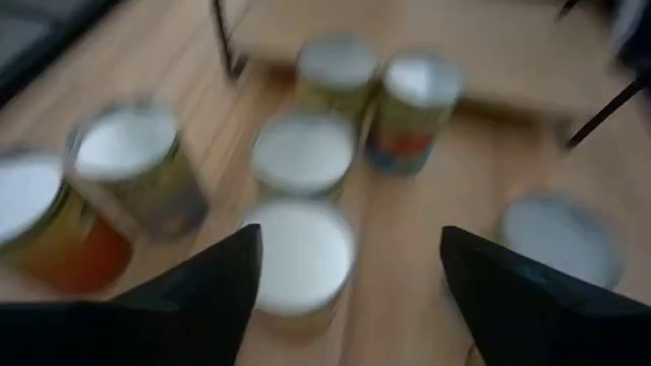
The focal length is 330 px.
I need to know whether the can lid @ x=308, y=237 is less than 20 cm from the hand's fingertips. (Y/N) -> Y
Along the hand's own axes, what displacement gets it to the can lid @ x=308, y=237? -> left: 2.1 cm / down: 3.0 cm / forward: 5.9 cm
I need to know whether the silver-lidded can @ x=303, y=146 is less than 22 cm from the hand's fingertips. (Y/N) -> Y
